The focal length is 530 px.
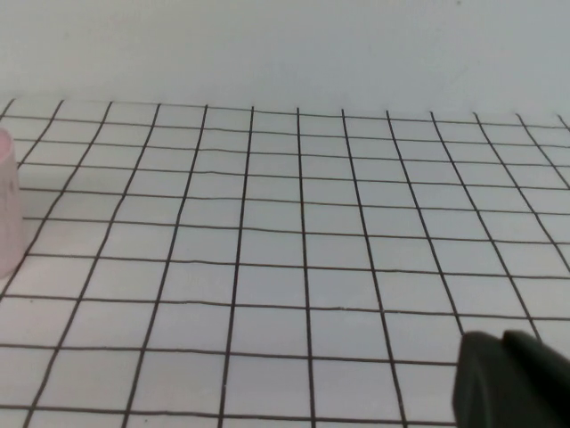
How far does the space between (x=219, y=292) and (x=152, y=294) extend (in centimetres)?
4.5

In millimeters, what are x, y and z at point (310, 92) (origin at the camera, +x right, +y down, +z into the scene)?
(35, -139, 583)

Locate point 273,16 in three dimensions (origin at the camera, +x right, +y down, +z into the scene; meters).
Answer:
(-0.004, -0.200, 0.530)

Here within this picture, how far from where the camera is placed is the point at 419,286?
1.275 feet

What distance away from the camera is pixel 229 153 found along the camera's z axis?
1.690 feet

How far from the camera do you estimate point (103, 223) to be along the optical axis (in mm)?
417

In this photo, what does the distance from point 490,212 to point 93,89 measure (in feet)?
1.357

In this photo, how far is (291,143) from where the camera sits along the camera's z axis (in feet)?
1.770

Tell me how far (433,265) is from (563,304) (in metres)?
0.092

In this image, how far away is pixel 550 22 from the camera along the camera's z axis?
54.6 cm

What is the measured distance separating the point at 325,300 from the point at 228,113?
0.282m

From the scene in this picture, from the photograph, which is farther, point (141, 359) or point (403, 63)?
point (403, 63)

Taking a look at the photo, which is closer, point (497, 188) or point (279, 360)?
point (279, 360)

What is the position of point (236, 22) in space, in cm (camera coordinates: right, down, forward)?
(-4.1, -19.5, 53.3)

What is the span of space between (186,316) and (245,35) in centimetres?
31.6

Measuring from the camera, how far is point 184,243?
1.332ft

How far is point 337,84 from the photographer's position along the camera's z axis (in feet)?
1.896

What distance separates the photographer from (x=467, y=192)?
1.615 feet

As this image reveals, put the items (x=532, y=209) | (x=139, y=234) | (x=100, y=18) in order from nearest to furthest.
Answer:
(x=139, y=234) → (x=532, y=209) → (x=100, y=18)

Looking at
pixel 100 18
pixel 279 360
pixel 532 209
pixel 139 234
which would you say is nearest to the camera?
pixel 279 360

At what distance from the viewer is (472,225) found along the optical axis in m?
0.453

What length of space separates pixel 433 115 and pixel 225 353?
0.400 metres
